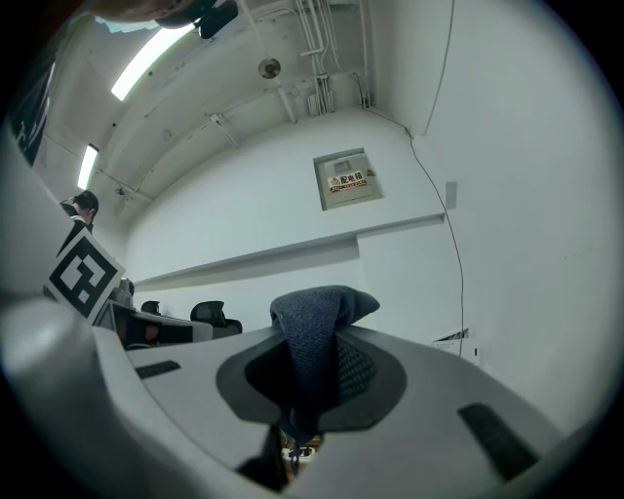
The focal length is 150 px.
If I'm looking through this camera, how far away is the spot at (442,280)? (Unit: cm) 77 centimeters
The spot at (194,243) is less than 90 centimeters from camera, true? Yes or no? No
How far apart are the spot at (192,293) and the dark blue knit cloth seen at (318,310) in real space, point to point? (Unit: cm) 183 centimeters
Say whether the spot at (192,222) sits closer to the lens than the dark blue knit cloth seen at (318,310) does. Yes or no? No
